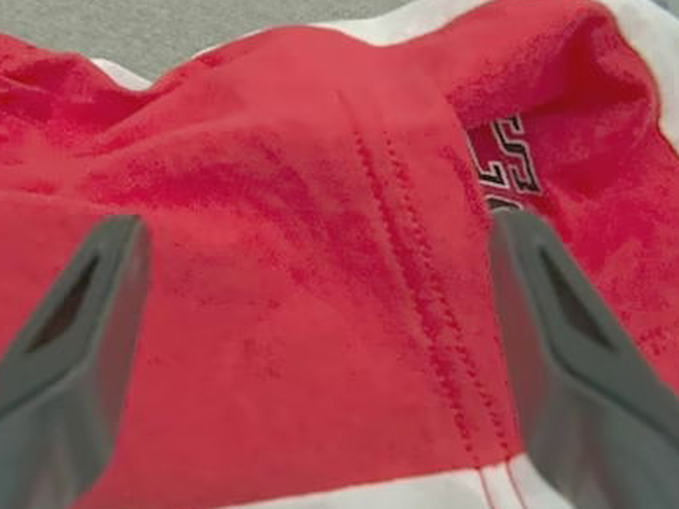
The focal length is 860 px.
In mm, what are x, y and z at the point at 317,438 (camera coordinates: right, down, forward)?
(-4, 33, 158)

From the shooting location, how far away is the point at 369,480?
0.157m

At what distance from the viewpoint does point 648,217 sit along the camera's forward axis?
230 millimetres

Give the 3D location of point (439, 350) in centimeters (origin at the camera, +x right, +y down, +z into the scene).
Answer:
(1.8, 1.7, 15.8)

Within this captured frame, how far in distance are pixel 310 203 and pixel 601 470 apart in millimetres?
93

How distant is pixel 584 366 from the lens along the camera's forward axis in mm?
86

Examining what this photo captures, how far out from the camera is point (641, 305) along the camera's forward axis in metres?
0.214

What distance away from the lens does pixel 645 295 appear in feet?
0.708

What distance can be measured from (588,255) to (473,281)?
83 millimetres

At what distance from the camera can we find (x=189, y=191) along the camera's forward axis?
16.5 centimetres

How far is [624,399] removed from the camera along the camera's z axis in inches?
3.23

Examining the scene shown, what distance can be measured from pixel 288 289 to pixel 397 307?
20 mm

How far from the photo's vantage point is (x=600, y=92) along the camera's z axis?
0.732 ft

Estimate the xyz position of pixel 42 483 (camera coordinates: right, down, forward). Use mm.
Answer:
(-27, 20, 77)

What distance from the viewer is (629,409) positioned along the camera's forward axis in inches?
3.19

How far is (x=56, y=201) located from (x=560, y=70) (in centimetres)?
12.8
